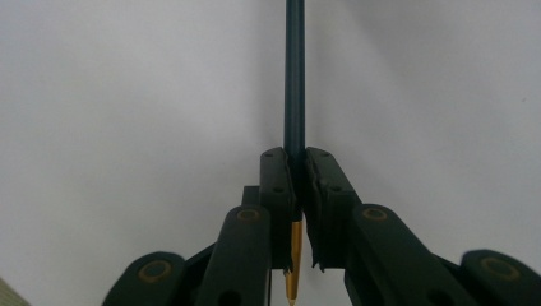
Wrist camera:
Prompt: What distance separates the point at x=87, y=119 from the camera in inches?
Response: 4.8 inches

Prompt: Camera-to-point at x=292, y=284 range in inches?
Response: 3.9 inches

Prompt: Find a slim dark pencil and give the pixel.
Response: x=294, y=77

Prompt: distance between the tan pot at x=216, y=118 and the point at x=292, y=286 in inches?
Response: This image doesn't seem to have a tan pot in it.

